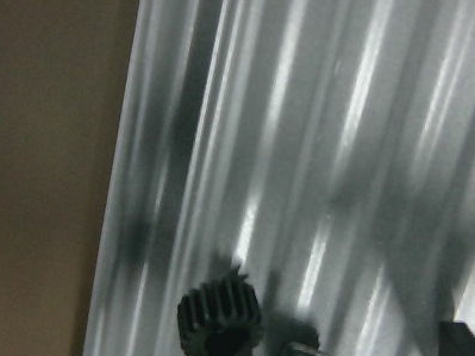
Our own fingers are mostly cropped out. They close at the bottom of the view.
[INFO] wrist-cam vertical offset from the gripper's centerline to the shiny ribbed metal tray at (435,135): Up by 0.064 m
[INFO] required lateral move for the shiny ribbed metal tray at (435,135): Right
